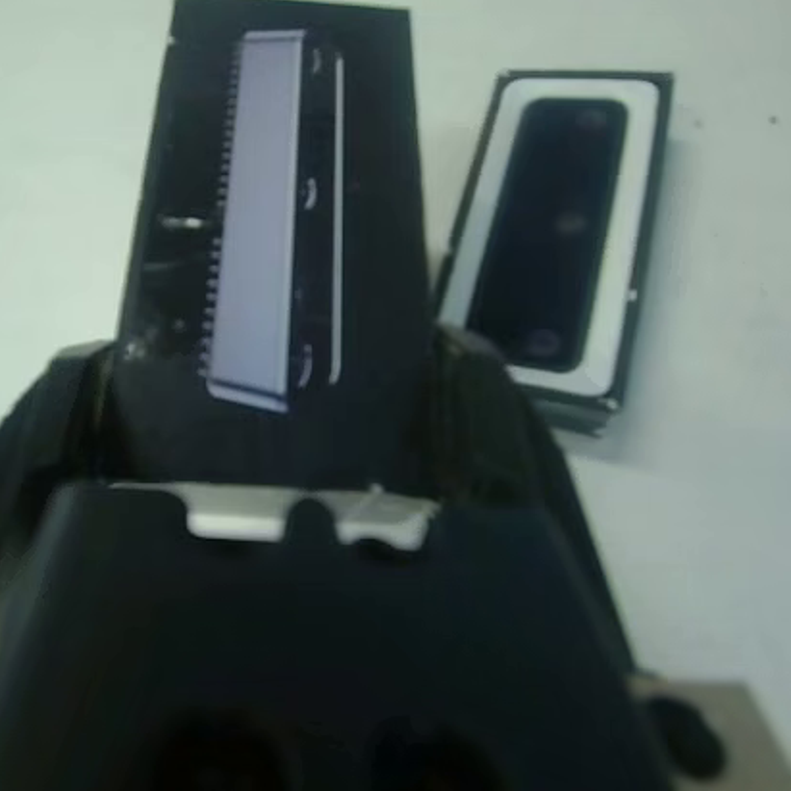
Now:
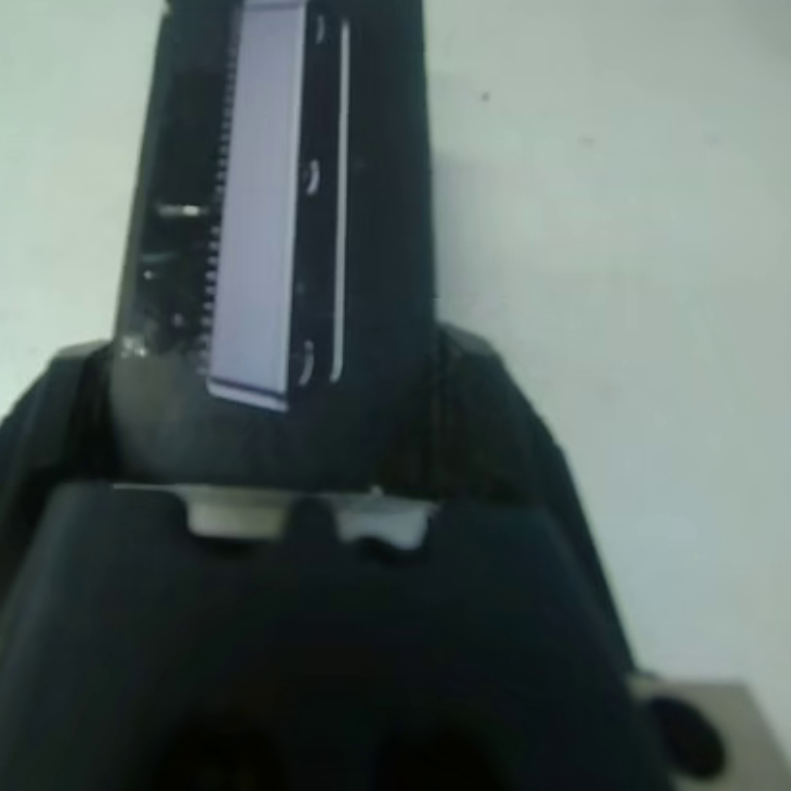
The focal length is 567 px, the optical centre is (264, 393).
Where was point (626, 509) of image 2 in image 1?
out of view
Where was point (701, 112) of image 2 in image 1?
out of view
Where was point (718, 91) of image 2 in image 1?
out of view
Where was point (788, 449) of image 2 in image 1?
out of view
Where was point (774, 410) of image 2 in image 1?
out of view
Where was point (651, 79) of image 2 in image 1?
out of view
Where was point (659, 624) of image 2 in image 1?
out of view
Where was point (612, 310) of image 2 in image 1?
out of view
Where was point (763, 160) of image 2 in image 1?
out of view
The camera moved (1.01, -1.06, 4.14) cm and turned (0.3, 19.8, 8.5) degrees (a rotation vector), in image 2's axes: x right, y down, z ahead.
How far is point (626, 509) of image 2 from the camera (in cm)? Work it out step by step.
Same point in image 1: out of view, so can't triangulate
Estimated depth: about 12.1 cm
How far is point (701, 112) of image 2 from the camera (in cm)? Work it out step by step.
Same point in image 1: out of view, so can't triangulate
Estimated depth: about 16.1 cm
